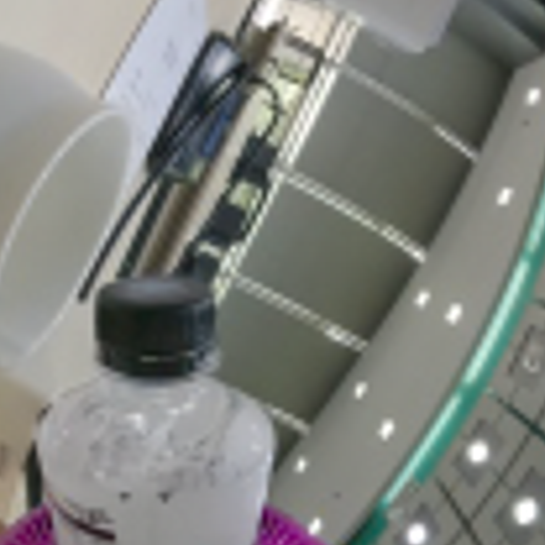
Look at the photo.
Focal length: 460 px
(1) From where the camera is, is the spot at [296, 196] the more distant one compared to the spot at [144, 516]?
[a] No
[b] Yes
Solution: [b] Yes
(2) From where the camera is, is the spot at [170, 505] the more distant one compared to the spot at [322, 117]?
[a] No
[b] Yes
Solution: [a] No
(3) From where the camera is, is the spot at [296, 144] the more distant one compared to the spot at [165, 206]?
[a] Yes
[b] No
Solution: [a] Yes
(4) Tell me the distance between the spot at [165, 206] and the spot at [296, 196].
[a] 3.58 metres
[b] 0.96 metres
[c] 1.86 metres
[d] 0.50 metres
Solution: [a] 3.58 metres
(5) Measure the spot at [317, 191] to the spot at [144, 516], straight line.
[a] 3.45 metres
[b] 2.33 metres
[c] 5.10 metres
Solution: [c] 5.10 metres
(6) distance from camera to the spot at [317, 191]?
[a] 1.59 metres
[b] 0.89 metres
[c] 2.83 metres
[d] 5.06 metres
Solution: [d] 5.06 metres
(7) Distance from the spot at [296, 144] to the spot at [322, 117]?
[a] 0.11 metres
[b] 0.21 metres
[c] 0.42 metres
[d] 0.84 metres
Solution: [c] 0.42 metres
